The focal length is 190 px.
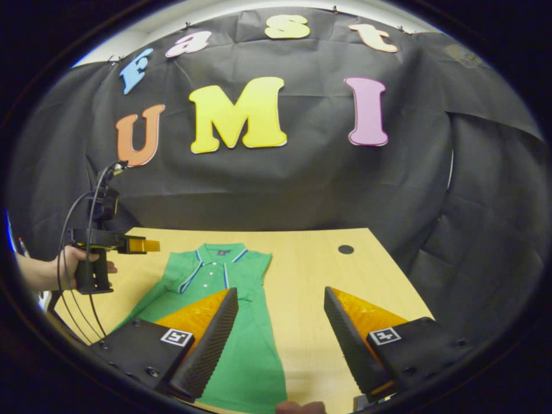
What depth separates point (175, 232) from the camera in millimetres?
702

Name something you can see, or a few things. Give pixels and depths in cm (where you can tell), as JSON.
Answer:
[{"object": "table", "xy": [307, 270], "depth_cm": 47.9}, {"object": "shirt", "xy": [233, 322]}]

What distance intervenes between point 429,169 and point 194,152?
95.9 cm

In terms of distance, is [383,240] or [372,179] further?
[383,240]

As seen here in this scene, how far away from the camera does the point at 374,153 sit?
57.8 cm

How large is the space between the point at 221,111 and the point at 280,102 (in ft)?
0.695

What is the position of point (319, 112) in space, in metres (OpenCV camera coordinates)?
(0.146, -0.365, 0.542)

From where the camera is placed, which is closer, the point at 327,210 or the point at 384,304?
the point at 384,304

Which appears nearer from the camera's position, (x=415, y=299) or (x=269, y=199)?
(x=415, y=299)

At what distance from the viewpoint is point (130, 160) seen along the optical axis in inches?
23.54

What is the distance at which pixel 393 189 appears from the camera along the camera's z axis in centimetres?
62.5

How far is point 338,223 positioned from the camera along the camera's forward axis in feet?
2.303

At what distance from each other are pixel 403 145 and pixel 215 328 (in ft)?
2.617

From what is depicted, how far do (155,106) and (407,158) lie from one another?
1.057 meters

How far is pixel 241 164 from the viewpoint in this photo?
24.18 inches

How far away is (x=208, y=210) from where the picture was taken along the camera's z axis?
68.2cm

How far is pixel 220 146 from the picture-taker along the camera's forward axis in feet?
1.960

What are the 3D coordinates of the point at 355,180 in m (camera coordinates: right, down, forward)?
(0.288, -0.110, 0.624)
